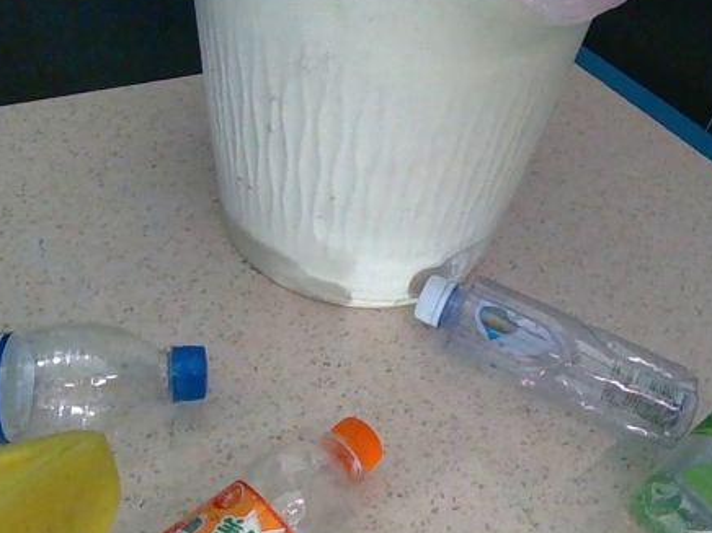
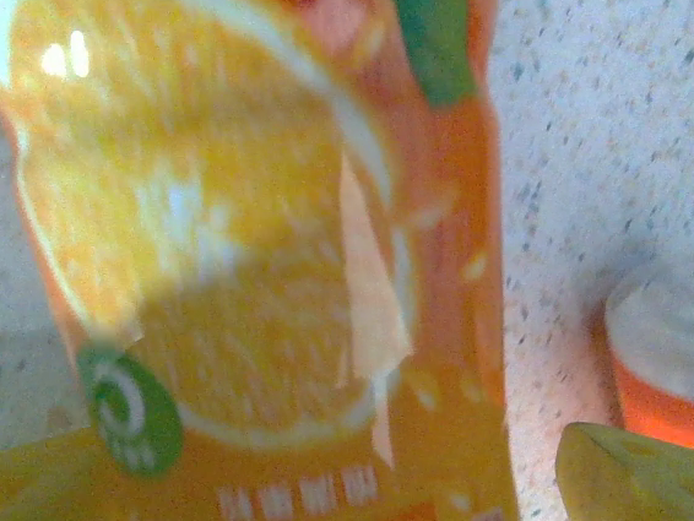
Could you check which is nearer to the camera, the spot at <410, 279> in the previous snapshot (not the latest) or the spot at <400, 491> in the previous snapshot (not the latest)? spot at <400, 491> in the previous snapshot (not the latest)
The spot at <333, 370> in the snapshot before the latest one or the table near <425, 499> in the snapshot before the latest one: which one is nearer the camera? table near <425, 499> in the snapshot before the latest one
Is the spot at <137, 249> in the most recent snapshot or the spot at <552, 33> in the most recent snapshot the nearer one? spot at <137, 249> in the most recent snapshot
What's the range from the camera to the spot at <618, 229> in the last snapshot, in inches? 5.6
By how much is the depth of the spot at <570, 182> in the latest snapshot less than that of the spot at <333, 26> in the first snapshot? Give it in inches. 6.2
